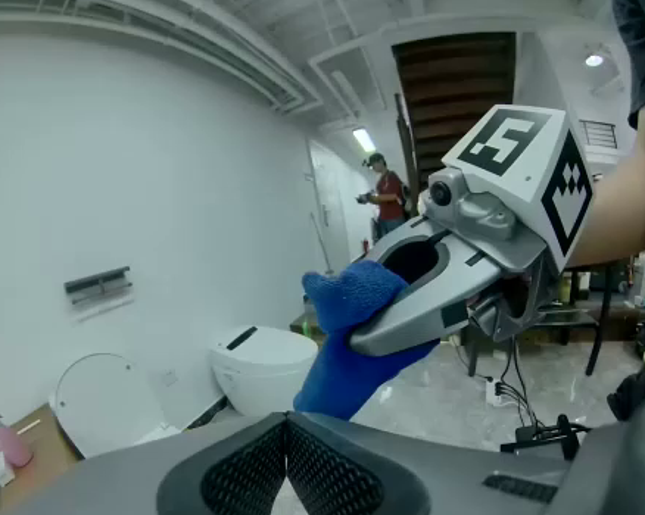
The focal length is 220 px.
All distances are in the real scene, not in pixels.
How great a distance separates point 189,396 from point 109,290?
2.542 feet

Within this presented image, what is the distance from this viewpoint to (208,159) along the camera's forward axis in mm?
1457

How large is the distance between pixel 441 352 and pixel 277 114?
9.789 ft

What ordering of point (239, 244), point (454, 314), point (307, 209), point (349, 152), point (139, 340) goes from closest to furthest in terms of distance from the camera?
point (454, 314) → point (139, 340) → point (239, 244) → point (307, 209) → point (349, 152)

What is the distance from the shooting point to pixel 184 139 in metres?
1.279

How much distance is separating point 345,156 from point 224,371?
4518 mm

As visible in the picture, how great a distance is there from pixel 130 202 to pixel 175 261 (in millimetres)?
414

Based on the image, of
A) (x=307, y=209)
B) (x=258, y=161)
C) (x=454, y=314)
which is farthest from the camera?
(x=307, y=209)

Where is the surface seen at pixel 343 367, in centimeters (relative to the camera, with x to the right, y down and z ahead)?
(1.6, 7.4, 14.0)

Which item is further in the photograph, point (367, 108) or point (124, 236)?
point (367, 108)

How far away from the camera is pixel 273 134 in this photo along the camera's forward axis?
7.611 ft

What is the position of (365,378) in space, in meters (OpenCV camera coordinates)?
(0.034, 0.086, 0.145)

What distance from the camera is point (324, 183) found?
3.444m

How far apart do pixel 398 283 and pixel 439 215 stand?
6.6cm

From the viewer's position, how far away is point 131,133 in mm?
935

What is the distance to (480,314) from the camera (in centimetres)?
12.1

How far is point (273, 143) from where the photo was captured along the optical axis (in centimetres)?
230.4

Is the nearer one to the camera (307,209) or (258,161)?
(258,161)

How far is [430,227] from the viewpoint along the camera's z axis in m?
0.169

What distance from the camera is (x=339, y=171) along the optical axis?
4.195 m

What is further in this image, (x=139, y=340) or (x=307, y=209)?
(x=307, y=209)

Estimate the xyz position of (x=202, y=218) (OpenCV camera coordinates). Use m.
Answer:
(-0.779, -0.283, 1.351)

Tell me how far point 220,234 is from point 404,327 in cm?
156.3
